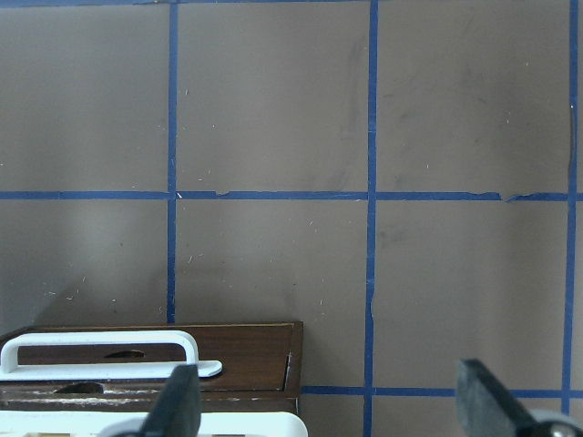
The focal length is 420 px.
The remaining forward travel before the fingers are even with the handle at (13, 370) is 8.7 inches.
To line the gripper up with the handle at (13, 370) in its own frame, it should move 10.9 inches to the left and 4.2 inches down.
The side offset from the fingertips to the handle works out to 10.9 inches to the left.
